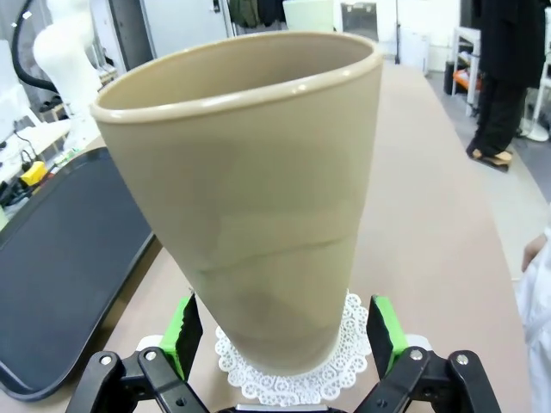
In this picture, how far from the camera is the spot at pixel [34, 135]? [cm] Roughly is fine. 88
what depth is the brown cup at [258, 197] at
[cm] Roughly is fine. 7
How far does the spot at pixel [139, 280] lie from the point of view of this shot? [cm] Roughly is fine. 23
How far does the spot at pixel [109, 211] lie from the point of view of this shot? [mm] 307
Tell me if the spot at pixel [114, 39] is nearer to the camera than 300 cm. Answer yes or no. no
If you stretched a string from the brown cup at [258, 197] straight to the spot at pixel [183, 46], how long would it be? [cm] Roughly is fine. 428
